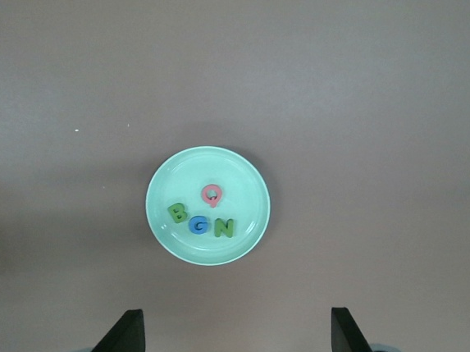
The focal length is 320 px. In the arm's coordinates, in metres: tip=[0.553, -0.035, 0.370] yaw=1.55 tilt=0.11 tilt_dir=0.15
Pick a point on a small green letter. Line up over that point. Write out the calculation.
Small green letter: at (221, 227)
Where the gripper would land: (245, 185)
Gap right in the picture ≈ -0.043 m
Gap up in the picture ≈ -0.071 m
Picture right, in the arm's axes = (cos(yaw), sin(yaw)) = (cos(1.55), sin(1.55)) = (0.021, 1.000)
Picture up, in the arm's axes = (-sin(yaw), cos(yaw)) = (-1.000, 0.021)
Move = gap right · picture right + gap up · picture up = -0.043 · (0.021, 1.000) + (-0.071) · (-1.000, 0.021) = (0.070, -0.044) m
New position = tip + move = (0.553, -0.035) + (0.070, -0.044) = (0.623, -0.079) m
Distance to move = √(0.070² + (-0.044)²) = 0.083 m
Lined up to begin with (within 0.02 m)? 0.083 ≥ 0.02, so no
